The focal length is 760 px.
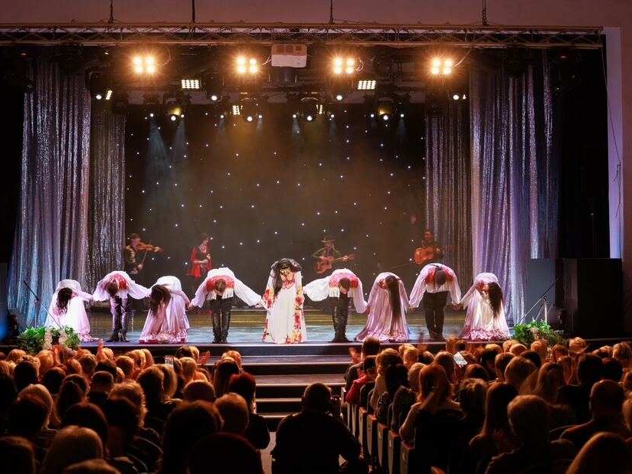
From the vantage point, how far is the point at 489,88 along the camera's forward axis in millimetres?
14618

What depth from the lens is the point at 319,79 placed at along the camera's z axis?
14050 millimetres

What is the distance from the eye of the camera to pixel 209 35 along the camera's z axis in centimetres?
1115

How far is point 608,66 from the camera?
41.7 feet

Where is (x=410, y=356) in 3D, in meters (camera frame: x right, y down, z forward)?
(0.80, 1.00, 6.38)

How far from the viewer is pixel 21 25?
10811mm

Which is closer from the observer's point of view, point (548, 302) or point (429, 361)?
point (429, 361)

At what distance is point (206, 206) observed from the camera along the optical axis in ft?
57.5

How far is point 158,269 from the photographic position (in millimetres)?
16918

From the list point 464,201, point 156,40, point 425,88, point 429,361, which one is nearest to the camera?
point 429,361

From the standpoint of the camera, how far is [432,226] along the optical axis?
55.9 ft

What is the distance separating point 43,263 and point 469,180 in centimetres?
883

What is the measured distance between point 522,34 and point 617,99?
186cm

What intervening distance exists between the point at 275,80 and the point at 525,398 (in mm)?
9766

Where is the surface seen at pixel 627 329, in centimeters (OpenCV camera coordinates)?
(493, 147, 1220)

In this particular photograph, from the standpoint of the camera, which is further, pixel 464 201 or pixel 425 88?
pixel 464 201

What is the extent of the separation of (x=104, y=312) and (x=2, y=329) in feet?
15.5

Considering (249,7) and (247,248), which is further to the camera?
(247,248)

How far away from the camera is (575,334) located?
11685mm

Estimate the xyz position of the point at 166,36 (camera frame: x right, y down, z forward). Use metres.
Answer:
(-2.19, -2.94, 11.02)

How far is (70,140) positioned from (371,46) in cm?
603

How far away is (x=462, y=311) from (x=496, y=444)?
13.5 m

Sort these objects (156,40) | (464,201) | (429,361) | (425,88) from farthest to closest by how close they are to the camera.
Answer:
(464,201) → (425,88) → (156,40) → (429,361)
